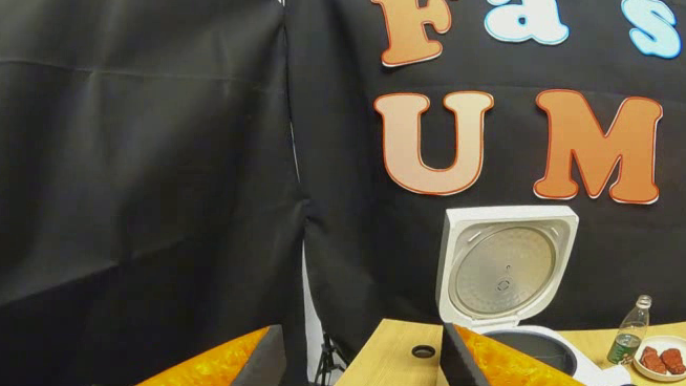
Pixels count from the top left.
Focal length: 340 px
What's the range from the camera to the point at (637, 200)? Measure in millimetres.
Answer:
616 mm
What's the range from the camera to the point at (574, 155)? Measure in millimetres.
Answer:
686 mm
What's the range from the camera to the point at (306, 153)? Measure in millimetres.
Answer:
1020 mm
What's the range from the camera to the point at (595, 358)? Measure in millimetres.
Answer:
512 mm
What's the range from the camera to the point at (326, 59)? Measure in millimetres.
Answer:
955 mm
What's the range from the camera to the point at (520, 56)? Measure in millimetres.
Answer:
710 mm
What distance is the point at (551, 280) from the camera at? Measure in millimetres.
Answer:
488 mm
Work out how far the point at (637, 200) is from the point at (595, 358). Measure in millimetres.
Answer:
460 mm
